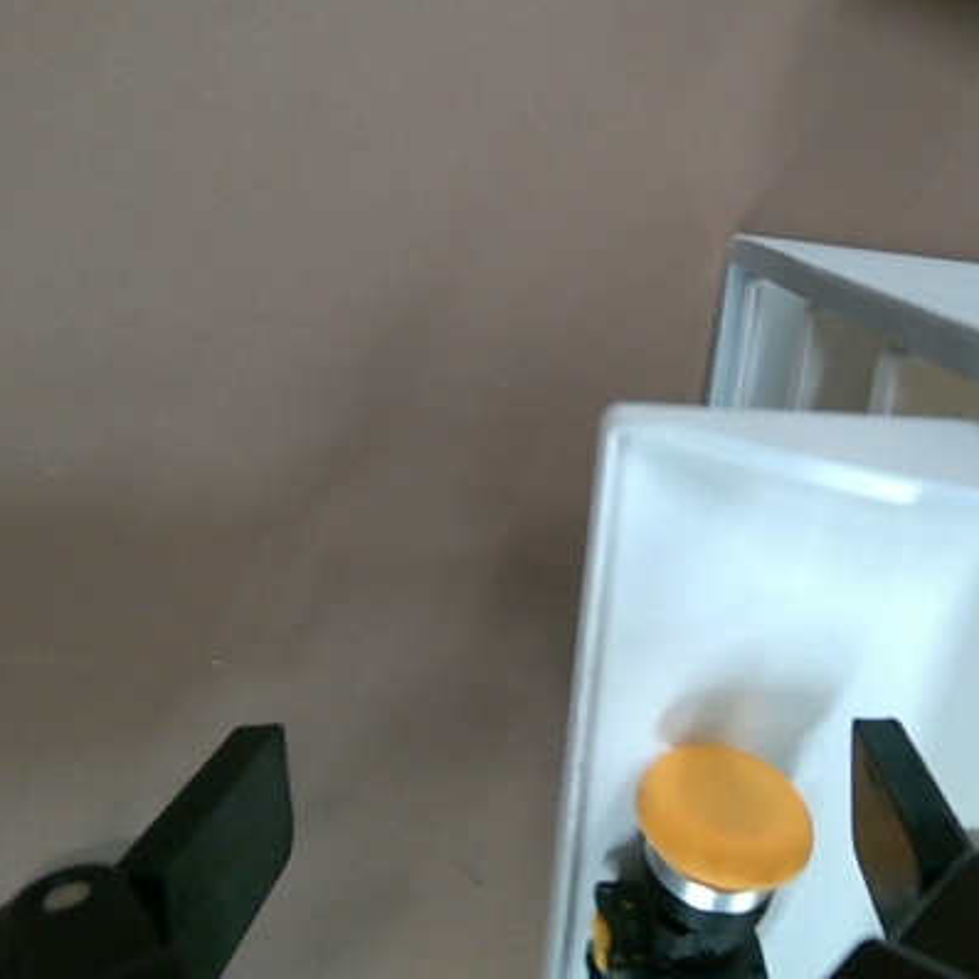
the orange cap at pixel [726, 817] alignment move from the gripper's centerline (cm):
right: 3, down: 3
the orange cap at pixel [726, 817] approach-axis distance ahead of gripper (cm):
3
